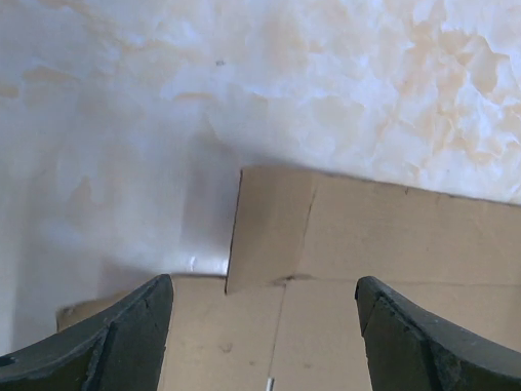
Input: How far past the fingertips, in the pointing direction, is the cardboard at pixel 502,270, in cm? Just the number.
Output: 9.2
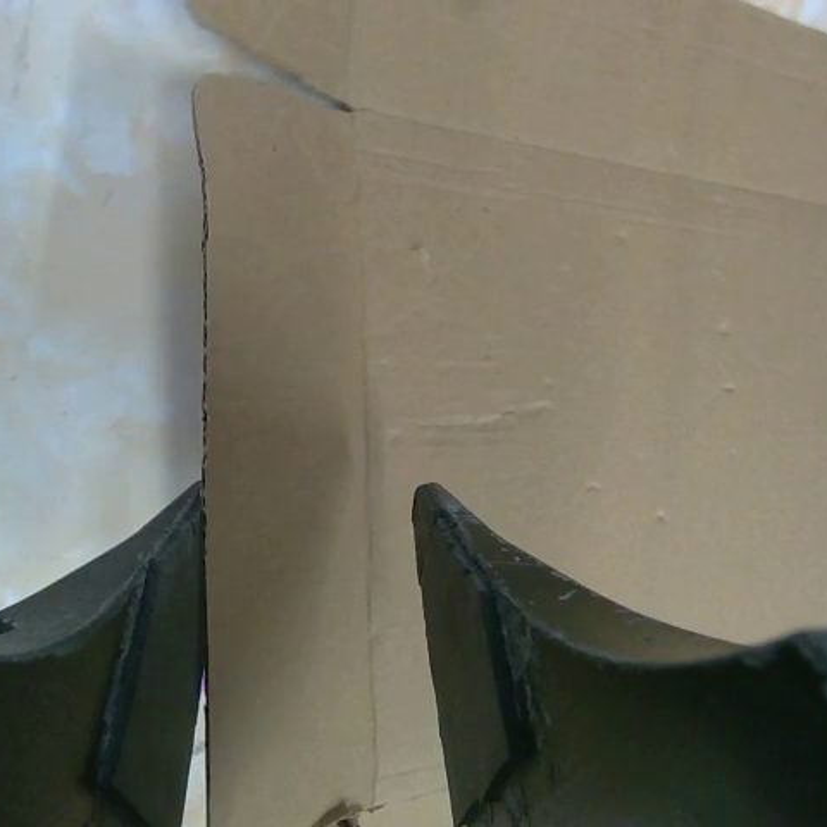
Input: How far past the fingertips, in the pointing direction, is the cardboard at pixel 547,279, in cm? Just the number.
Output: 8.2
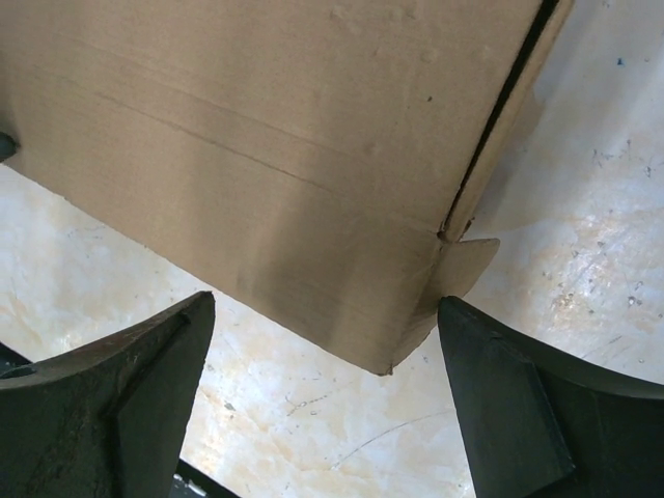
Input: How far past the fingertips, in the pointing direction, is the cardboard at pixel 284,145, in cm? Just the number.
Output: 3.5
